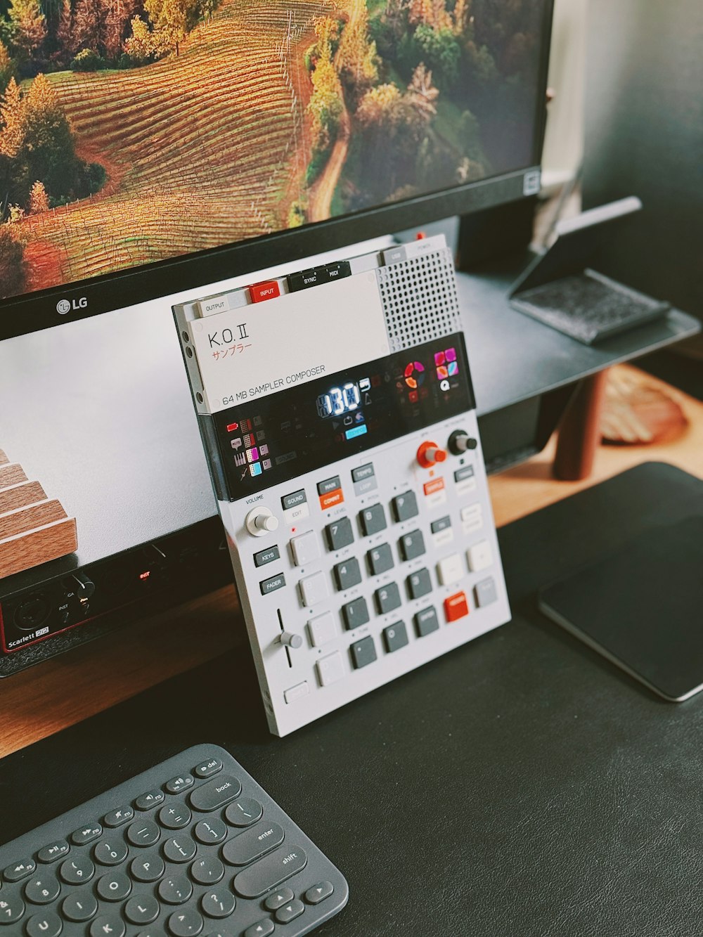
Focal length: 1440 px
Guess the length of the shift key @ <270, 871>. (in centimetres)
Estimated 3.9 centimetres.

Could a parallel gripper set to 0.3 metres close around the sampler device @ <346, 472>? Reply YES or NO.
YES

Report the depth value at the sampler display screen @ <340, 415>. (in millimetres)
Approximately 759 millimetres.

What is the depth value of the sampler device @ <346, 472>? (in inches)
Roughly 30.1 inches from the viewpoint.

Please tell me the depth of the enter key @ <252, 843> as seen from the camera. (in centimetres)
It's about 70.2 centimetres away.

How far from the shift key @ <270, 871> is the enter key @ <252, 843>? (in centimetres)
~1.8 centimetres

